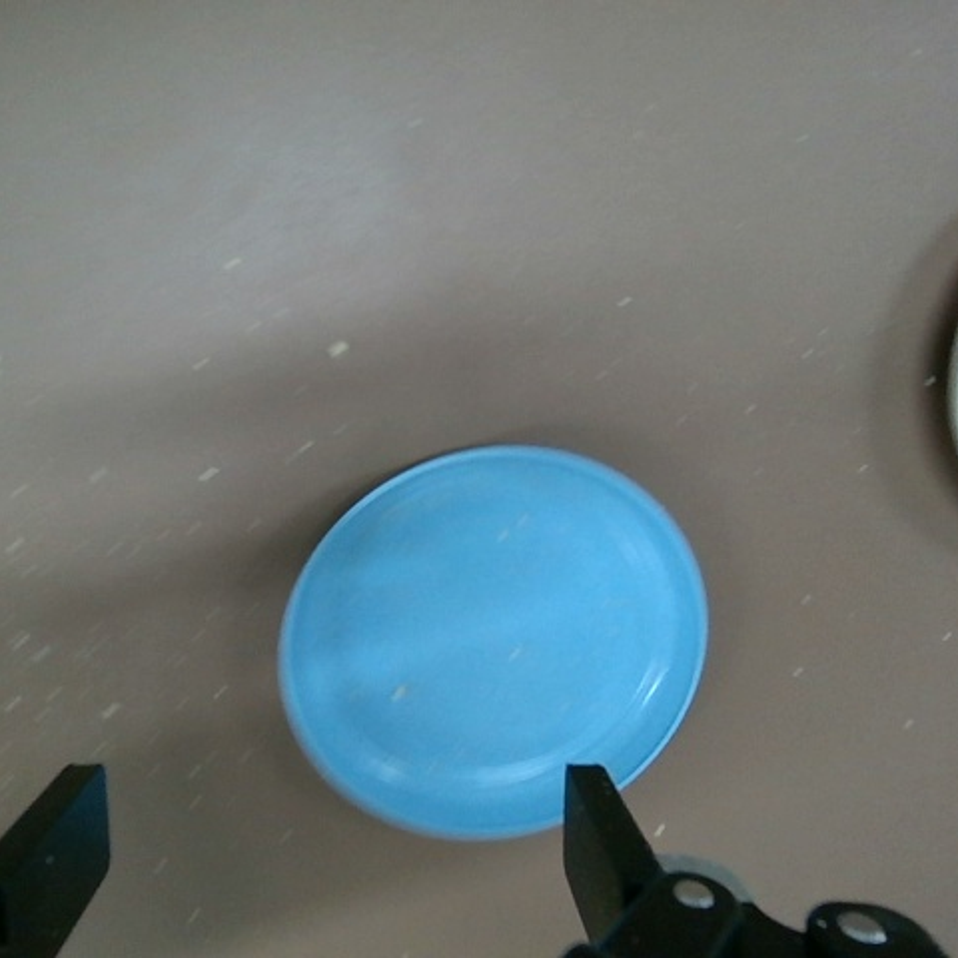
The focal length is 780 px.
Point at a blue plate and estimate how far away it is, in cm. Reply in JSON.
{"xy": [493, 623], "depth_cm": 37.5}
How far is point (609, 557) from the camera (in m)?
0.367
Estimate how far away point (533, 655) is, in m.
0.381
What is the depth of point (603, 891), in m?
0.121
